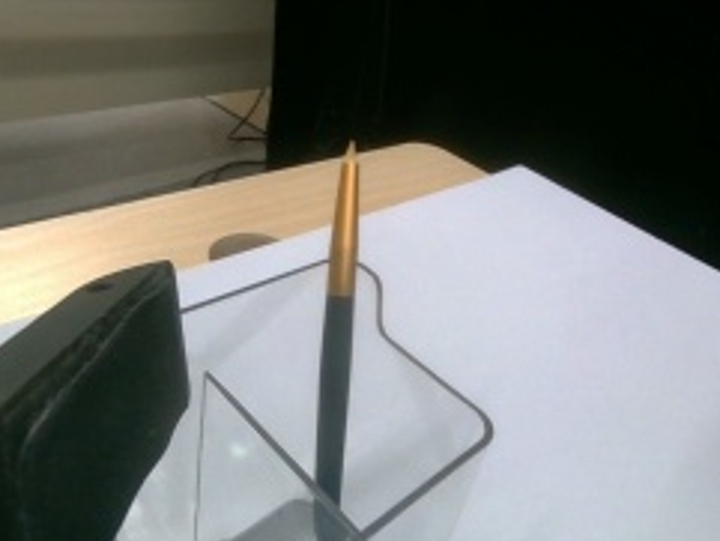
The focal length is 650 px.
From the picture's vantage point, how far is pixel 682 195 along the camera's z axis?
1081mm

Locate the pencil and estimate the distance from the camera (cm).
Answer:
(336, 336), 17.0 cm

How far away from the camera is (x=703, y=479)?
266 millimetres

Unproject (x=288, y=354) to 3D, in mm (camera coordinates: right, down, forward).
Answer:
(-18, 22, 176)

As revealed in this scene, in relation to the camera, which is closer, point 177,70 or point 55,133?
point 177,70

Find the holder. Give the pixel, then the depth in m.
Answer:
(428, 431), 0.165 m

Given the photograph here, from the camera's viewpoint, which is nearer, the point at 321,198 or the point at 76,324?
the point at 76,324

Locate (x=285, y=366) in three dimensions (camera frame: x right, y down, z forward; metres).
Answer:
(-0.019, 0.025, 0.176)

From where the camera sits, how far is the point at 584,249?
1.370 feet

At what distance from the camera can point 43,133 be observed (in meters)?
1.800

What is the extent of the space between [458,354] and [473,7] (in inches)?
45.39

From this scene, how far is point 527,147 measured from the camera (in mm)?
1302

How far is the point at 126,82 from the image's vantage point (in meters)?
1.506

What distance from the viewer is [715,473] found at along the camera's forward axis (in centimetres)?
27.0

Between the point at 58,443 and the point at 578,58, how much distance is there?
4.099ft

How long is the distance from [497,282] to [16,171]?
157.3 centimetres

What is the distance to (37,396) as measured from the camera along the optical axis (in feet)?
0.211

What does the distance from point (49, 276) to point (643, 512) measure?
293mm

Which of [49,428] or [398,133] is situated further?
[398,133]
